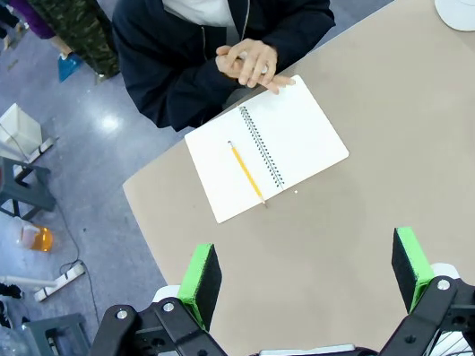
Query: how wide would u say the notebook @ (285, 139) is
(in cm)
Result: 28.0 centimeters
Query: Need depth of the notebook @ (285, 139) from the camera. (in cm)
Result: 63.6 centimeters
